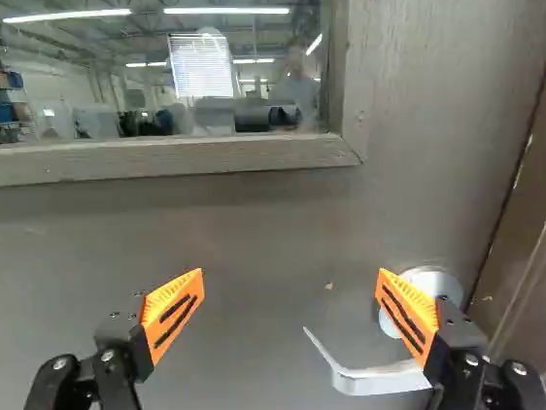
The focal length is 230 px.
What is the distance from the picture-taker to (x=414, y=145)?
22.2cm

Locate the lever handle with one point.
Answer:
[378,379]

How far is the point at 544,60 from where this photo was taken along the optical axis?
0.186 m

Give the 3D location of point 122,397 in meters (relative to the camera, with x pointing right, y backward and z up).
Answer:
(-0.058, -0.085, -0.074)

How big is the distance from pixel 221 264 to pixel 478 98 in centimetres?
30.0

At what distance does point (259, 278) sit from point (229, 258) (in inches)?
1.64

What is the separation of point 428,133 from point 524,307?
0.647 ft

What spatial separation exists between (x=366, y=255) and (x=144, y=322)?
0.728 ft

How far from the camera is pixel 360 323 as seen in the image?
0.938ft

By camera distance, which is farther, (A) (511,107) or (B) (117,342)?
(A) (511,107)

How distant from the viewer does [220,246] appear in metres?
0.246

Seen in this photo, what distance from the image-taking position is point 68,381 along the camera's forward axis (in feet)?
0.310

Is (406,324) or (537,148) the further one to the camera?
(537,148)

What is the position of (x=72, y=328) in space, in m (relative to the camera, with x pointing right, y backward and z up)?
(-0.238, -0.271, -0.147)

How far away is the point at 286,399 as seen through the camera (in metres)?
0.325

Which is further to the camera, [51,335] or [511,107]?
[51,335]

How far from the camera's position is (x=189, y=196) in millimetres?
230

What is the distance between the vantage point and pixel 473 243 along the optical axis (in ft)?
0.827
